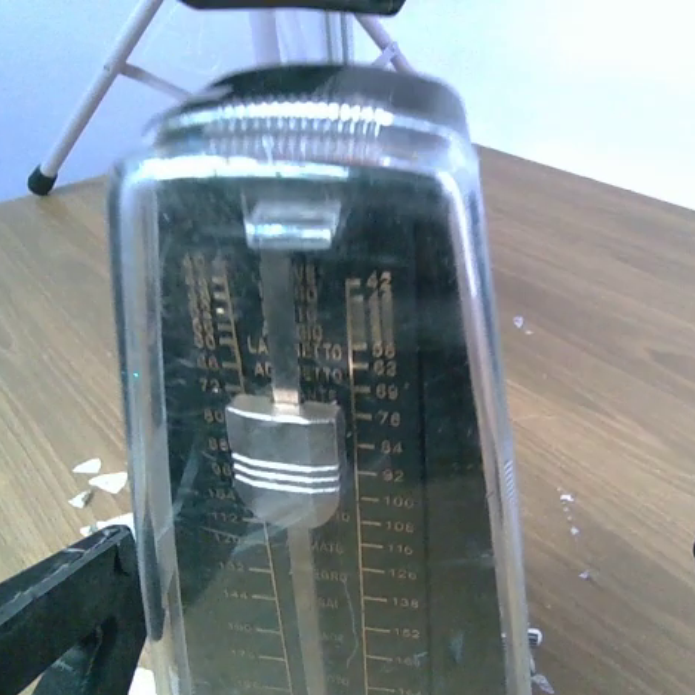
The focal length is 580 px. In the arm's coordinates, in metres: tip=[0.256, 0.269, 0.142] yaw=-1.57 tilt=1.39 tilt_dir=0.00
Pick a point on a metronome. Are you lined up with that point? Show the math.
Metronome: at (314, 445)
Where the gripper would land if lowered vertically: (423, 557)
Error right in the image ≈ -0.014 m
Error up in the image ≈ -0.006 m, after correcting for the viewing angle (in raw pixels, the point is above the landing spot)
Image right, in the arm's axes = (cos(yaw), sin(yaw)) = (cos(-1.57), sin(-1.57)) = (0.001, -1.000)
Image up, in the arm's axes = (-sin(yaw), cos(yaw)) = (1.000, 0.001)
Move = error right · image right + error up · image up = -0.014 · (0.001, -1.000) + (-0.006) · (1.000, 0.001) = (-0.006, 0.014) m
Goal = tip + move = (0.256, 0.269) + (-0.006, 0.014) = (0.250, 0.283) m
Distance to move = √((-0.006)² + 0.014²) = 0.015 m
Lined up (within 0.02 m)? 0.015 < 0.02, so yes
